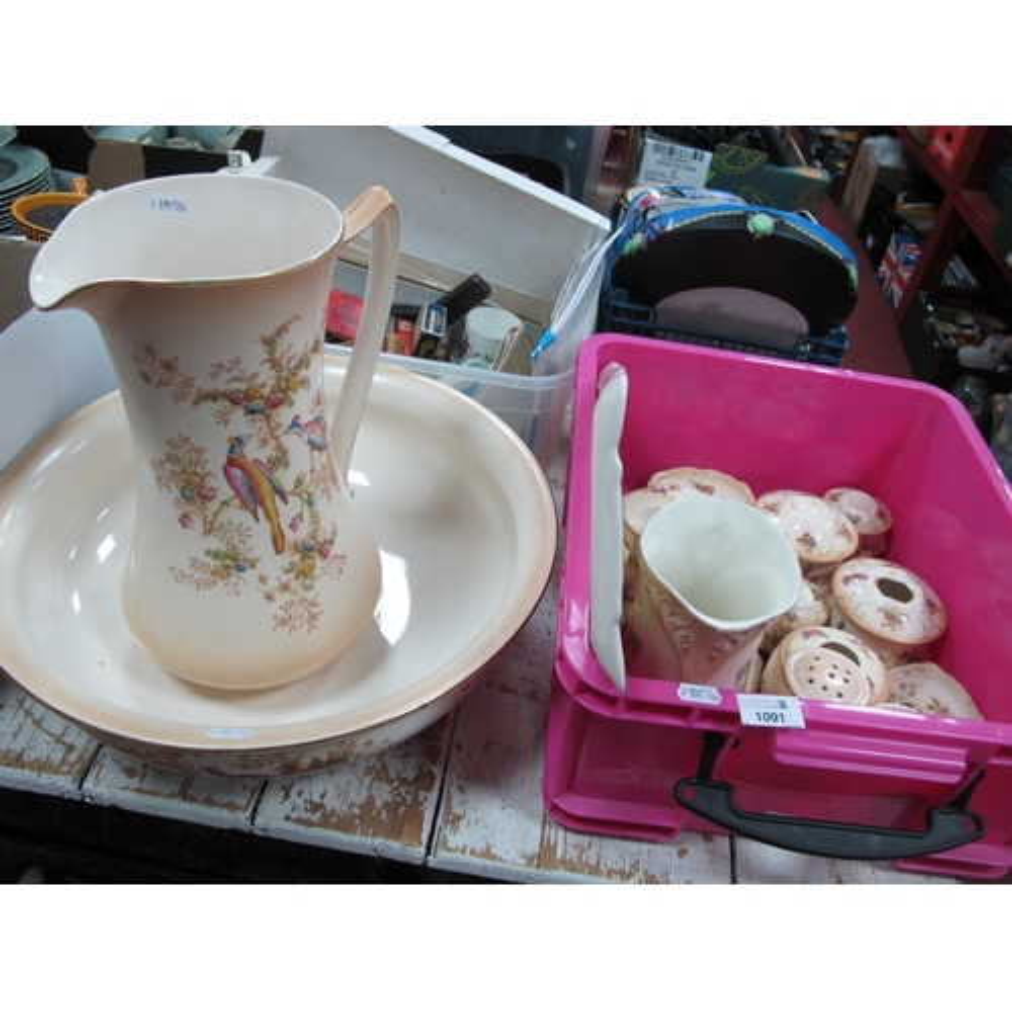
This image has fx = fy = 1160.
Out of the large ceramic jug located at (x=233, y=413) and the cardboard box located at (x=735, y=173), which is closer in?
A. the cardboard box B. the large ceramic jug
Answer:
B
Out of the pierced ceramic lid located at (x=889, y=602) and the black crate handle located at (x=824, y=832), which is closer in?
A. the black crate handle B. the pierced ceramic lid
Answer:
A
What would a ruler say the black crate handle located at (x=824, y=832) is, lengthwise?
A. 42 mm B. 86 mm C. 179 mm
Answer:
C
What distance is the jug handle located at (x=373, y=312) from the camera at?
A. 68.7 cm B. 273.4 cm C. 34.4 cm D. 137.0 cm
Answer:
A
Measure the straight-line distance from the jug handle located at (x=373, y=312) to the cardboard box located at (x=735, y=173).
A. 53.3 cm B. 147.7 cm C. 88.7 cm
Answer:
C
